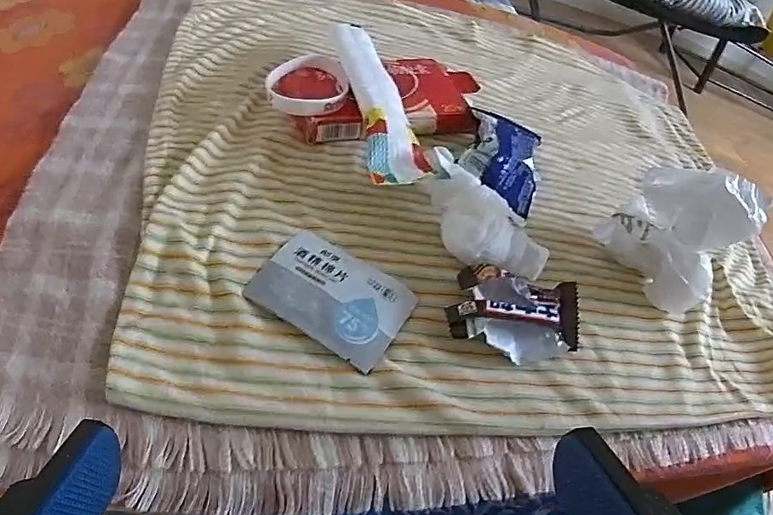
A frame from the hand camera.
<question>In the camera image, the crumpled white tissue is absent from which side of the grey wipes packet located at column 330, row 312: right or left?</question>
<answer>left</answer>
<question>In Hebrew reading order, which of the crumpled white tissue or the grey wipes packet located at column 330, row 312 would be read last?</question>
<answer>the grey wipes packet</answer>
